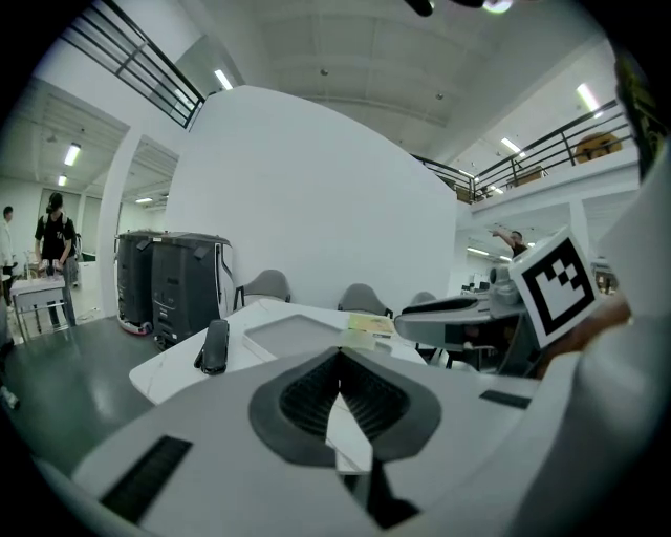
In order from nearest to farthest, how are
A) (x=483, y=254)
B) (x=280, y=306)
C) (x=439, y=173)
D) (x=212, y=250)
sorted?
1. (x=280, y=306)
2. (x=212, y=250)
3. (x=439, y=173)
4. (x=483, y=254)

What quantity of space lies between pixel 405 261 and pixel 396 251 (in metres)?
0.15

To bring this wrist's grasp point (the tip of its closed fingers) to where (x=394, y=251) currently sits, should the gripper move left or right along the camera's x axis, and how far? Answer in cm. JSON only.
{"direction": "right", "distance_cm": 60.3}

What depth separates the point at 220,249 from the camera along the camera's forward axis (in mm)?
1230

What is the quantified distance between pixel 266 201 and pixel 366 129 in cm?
144.1

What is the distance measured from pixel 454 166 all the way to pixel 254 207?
6841mm

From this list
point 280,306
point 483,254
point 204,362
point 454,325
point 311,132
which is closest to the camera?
point 454,325

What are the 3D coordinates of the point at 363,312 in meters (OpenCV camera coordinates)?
(0.252, 0.402, 1.446)

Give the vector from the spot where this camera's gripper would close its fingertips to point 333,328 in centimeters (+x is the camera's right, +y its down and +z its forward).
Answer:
(-1.7, 15.7, 42.9)

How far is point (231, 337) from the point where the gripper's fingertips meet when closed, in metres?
0.46

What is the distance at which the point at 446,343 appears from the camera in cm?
10.5

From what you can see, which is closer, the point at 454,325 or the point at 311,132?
the point at 454,325

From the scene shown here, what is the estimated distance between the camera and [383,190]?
60.89 inches

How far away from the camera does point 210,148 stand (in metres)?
1.53

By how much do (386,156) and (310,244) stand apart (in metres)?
1.31

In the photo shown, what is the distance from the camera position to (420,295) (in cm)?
159.2

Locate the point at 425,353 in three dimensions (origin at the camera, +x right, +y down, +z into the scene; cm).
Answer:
(112.4, 107.5, 171.4)

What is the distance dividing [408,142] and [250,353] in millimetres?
6951

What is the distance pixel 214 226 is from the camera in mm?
1599

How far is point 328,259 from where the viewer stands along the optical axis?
63.42 inches

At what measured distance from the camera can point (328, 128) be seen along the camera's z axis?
1.50 m

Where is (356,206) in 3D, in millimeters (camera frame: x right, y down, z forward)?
(213, -655, 1565)

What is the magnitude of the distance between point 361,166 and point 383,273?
1.18 m

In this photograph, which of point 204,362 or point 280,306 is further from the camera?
point 280,306

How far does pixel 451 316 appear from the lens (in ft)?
0.35

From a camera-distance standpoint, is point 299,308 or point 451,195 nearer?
point 299,308

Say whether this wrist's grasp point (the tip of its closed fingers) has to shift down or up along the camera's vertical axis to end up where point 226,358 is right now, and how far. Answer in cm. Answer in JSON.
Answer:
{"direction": "down", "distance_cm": 13.6}
